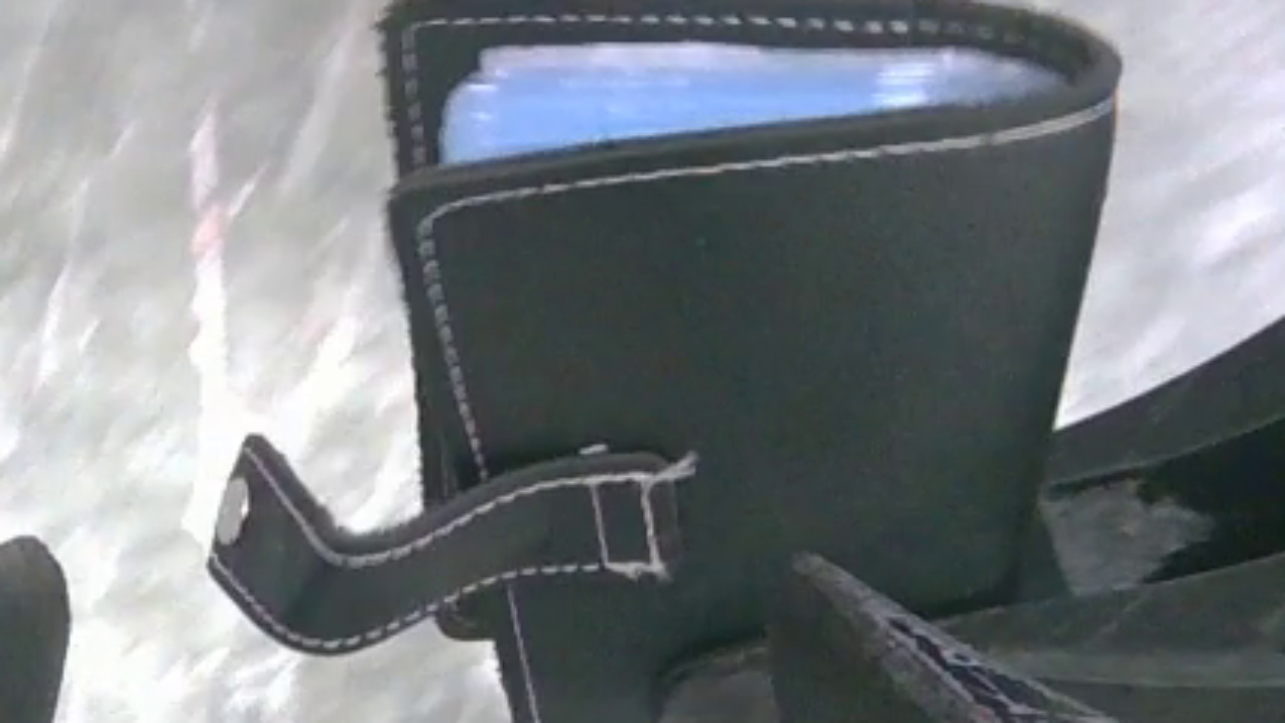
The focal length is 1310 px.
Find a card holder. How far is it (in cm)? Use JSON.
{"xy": [742, 313], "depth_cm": 14.4}
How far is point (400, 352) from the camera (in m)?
0.367
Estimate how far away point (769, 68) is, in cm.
14.3
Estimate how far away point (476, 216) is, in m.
0.143
